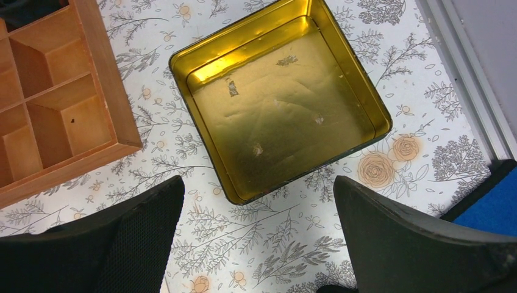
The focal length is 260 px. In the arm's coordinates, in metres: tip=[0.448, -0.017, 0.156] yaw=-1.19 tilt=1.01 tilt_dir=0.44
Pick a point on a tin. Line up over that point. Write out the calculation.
Tin: at (281, 122)
Spot straight below the gripper: (274, 183)
Gap right in the image ≈ 0.009 m
Gap up in the image ≈ 0.069 m
Image right, in the arm's axes = (cos(yaw), sin(yaw)) = (cos(-1.19), sin(-1.19)) = (0.372, -0.928)
Image up, in the arm's axes = (-sin(yaw), cos(yaw)) = (0.928, 0.372)
Move = gap right × image right + gap up × image up = 0.009 × (0.372, -0.928) + 0.069 × (0.928, 0.372) = (0.067, 0.017) m
Target = tip + move = (0.448, -0.017) + (0.067, 0.017) = (0.515, 0.000) m
Length of the move = √(0.067² + 0.017²) = 0.069 m
Lined up before moving (within 0.02 m)? 0.069 ≥ 0.02, so no
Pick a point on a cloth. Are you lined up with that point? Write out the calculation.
Cloth: at (244, 250)
Spot straight below the gripper: (274, 183)
Gap right in the image ≈ -0.034 m
Gap up in the image ≈ -0.074 m
Image right, in the arm's axes = (cos(yaw), sin(yaw)) = (cos(-1.19), sin(-1.19)) = (0.372, -0.928)
Image up, in the arm's axes = (-sin(yaw), cos(yaw)) = (0.928, 0.372)
Move = gap right × image right + gap up × image up = -0.034 × (0.372, -0.928) + (-0.074) × (0.928, 0.372) = (-0.081, 0.004) m
Target = tip + move = (0.448, -0.017) + (-0.081, 0.004) = (0.367, -0.013) m
Length of the move = √((-0.081)² + 0.004²) = 0.081 m
Lined up (within 0.02 m)? 0.081 ≥ 0.02, so no
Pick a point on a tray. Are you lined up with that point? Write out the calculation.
Tray: at (104, 73)
Spot straight below the gripper: (274, 183)
Gap right in the image ≈ -0.188 m
Gap up in the image ≈ 0.124 m
Image right, in the arm's axes = (cos(yaw), sin(yaw)) = (cos(-1.19), sin(-1.19)) = (0.372, -0.928)
Image up, in the arm's axes = (-sin(yaw), cos(yaw)) = (0.928, 0.372)
Move = gap right × image right + gap up × image up = -0.188 × (0.372, -0.928) + 0.124 × (0.928, 0.372) = (0.045, 0.221) m
Target = tip + move = (0.448, -0.017) + (0.045, 0.221) = (0.493, 0.204) m
Length of the move = √(0.045² + 0.221²) = 0.226 m
Lined up (within 0.02 m)? 0.226 ≥ 0.02, so no
